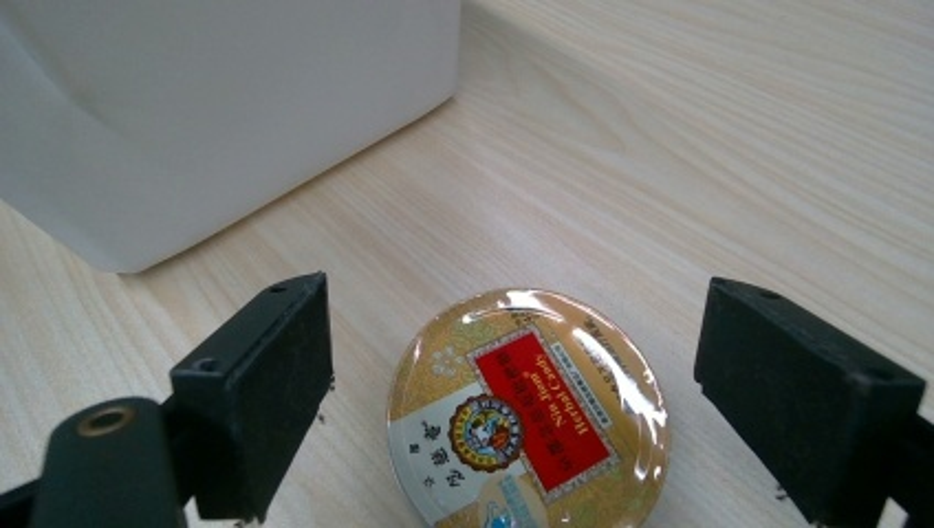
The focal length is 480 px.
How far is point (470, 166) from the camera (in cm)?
19.6
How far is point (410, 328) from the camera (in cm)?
15.5
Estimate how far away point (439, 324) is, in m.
0.129
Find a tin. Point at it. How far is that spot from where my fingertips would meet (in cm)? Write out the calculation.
Where the fingertips would meet: at (503, 300), depth ≈ 11.2 cm
Tin: at (529, 423), depth ≈ 11.5 cm
Forward = object depth − fingertip depth = 11.5 − 11.2 = 0.3 cm
Right of the fingertips ≈ 0.7 cm
Down from the fingertips ≈ 3.0 cm
Total distance = √(forward² + right² + down²) = √(0.3² + 0.7² + 3.0²) = 3.1 cm
